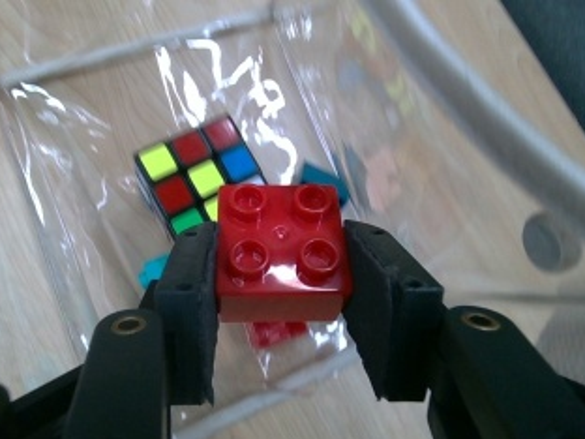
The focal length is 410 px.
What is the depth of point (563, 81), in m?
1.213
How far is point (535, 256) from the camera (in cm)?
29.9
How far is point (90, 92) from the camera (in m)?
0.266
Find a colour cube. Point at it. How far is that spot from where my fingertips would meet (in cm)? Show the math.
Where the fingertips would meet: at (279, 249), depth ≈ 11.2 cm
Colour cube: at (197, 173), depth ≈ 20.6 cm
Forward = object depth - fingertip depth = 20.6 - 11.2 = 9.4 cm
Right of the fingertips ≈ -3.4 cm
Down from the fingertips ≈ -3.3 cm
Distance = √(forward² + right² + down²) = √(9.4² + (-3.4)² + (-3.3)²) = 10.5 cm
